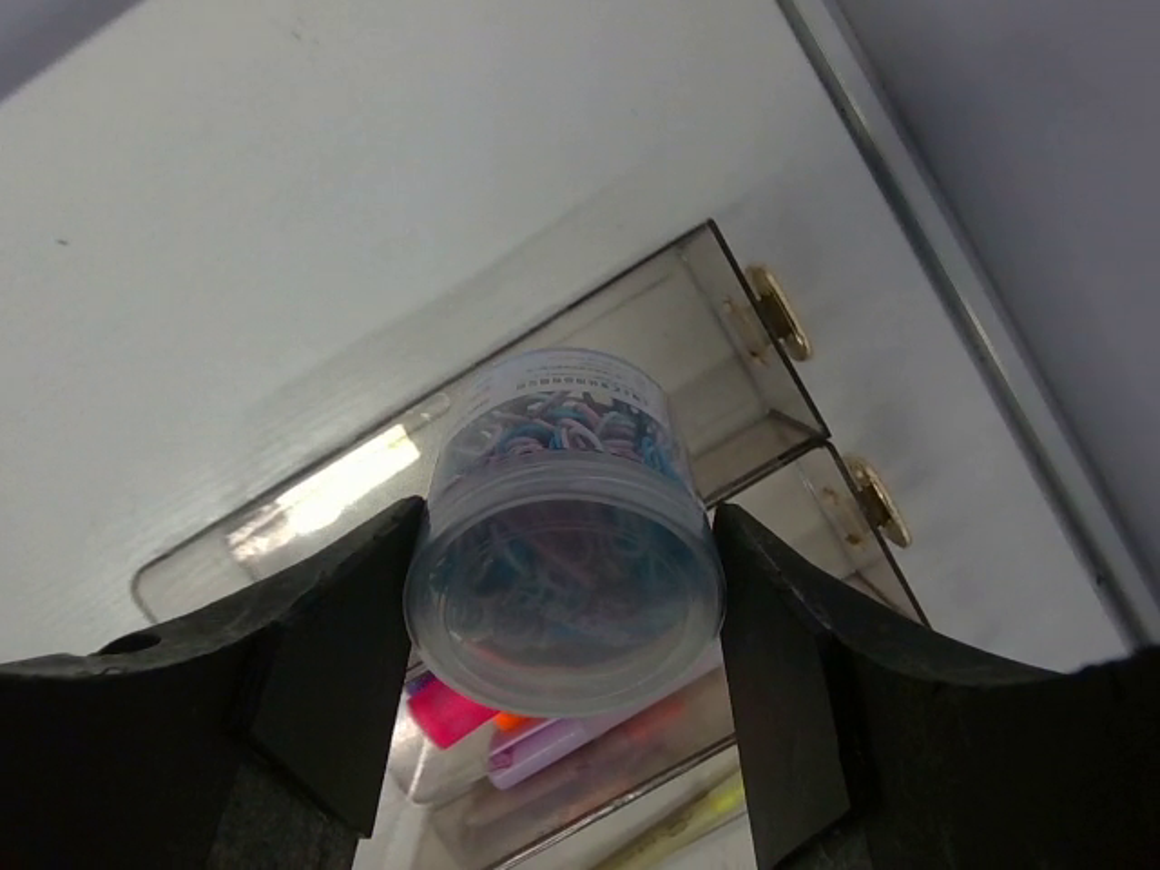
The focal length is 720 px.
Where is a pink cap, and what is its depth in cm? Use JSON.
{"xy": [444, 715], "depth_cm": 27.2}
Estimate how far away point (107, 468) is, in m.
0.284
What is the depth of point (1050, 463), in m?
0.298
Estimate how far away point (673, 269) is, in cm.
27.8
